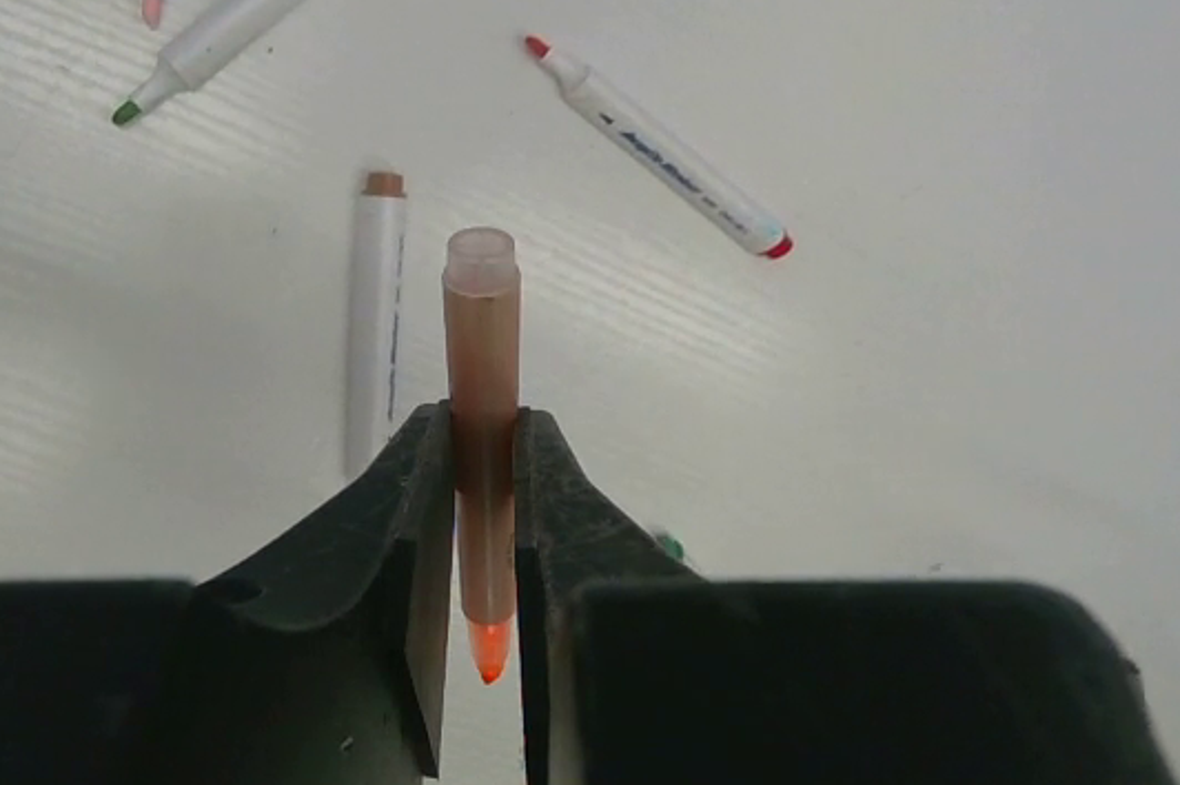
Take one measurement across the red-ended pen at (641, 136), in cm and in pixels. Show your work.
True size: about 11.0 cm
Edges: (527, 41), (783, 253)
Apparent size = sqrt((783 - 527)^2 + (253 - 41)^2) = 332 px
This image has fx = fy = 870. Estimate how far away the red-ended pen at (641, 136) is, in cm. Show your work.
Depth = focal length * true size / apparent size = 870 * 11.0 / 332 = 28.8 cm
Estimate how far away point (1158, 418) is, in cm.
37.3
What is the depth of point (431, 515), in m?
0.095
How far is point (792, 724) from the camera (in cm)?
3.0
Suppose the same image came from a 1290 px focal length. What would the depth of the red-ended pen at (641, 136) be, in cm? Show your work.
Depth = focal length * true size / apparent size = 1290 * 11.0 / 332 = 42.7 cm
